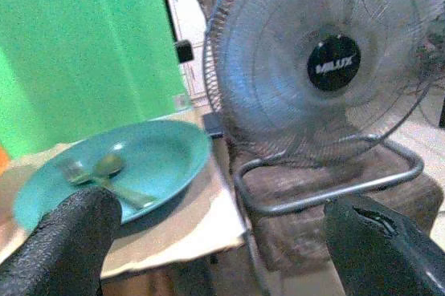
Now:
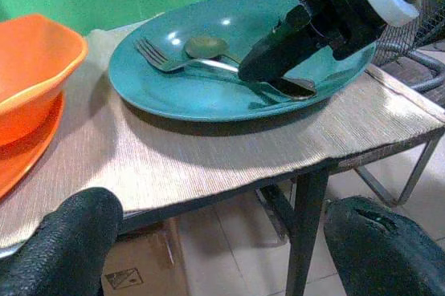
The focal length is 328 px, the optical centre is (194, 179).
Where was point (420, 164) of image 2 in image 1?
hidden
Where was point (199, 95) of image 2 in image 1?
hidden
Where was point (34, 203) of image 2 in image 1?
out of view
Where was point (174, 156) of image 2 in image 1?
hidden
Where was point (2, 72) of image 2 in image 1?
out of view
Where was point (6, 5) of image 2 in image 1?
out of view
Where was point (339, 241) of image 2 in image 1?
on the gripper
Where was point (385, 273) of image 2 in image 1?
on the gripper
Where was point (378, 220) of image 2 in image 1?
on the gripper
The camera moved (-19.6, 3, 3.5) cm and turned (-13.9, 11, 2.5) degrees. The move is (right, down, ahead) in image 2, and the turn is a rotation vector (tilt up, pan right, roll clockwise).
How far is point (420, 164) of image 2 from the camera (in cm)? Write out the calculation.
Match in image 1: hidden, so can't triangulate
Depth ≈ 83.6 cm
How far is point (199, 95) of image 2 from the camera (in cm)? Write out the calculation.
Match in image 1: hidden, so can't triangulate
Depth ≈ 28.1 cm
